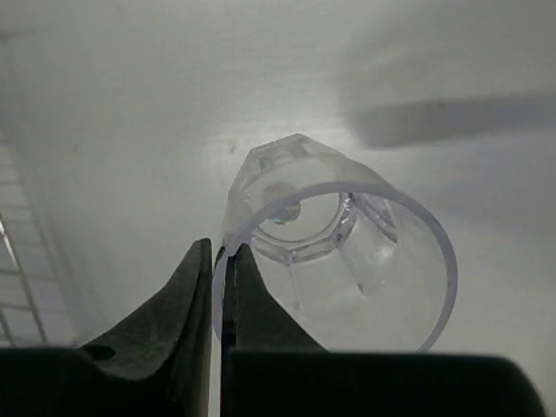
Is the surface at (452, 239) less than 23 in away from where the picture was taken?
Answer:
yes
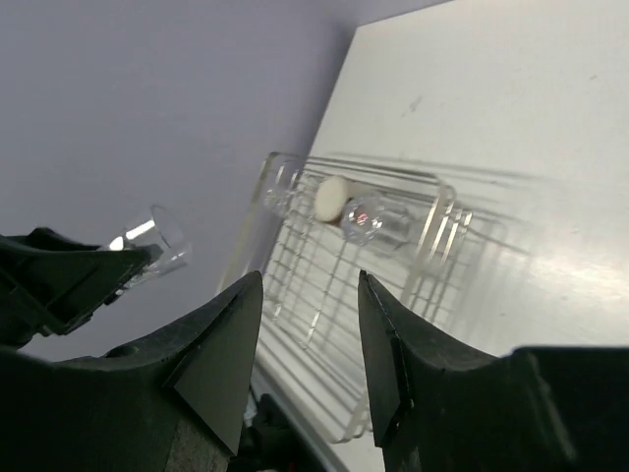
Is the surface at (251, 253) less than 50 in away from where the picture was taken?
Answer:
yes
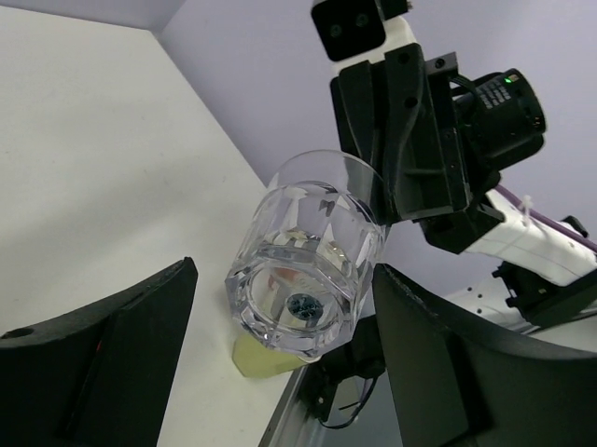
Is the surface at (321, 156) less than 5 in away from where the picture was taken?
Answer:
no
